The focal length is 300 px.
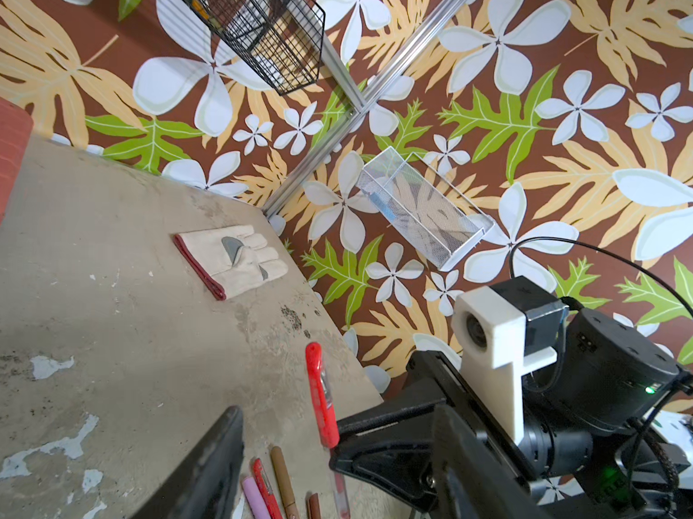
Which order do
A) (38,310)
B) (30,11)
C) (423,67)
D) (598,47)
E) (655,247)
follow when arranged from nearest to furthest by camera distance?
(38,310) → (30,11) → (655,247) → (598,47) → (423,67)

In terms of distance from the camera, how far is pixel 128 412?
0.284 meters

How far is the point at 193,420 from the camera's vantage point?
1.077 feet

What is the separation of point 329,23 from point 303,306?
1.783ft

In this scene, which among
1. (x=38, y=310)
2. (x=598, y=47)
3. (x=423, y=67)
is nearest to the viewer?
(x=38, y=310)

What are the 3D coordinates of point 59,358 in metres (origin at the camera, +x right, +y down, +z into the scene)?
(-0.259, 0.083, 0.268)

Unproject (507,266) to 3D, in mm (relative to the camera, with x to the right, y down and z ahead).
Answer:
(347, 13, 668)

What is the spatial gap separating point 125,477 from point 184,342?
147 mm

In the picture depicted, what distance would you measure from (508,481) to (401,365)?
2.353ft

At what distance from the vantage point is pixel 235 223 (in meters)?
0.683

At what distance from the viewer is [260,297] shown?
1.872 feet

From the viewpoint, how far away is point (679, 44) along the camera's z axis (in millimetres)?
573

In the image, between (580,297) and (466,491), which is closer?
(466,491)

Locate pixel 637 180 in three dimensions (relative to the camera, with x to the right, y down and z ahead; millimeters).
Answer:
(551, -141, 587)

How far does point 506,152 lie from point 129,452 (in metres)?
0.784

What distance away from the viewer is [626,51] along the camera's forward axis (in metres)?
0.604

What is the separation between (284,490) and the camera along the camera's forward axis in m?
0.349

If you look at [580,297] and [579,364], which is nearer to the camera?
[579,364]

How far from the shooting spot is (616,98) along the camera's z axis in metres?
0.606

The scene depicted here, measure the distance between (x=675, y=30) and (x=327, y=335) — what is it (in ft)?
2.854

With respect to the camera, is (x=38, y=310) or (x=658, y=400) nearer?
(x=658, y=400)

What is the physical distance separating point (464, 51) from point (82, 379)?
902 mm

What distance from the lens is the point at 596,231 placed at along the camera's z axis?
0.608 metres
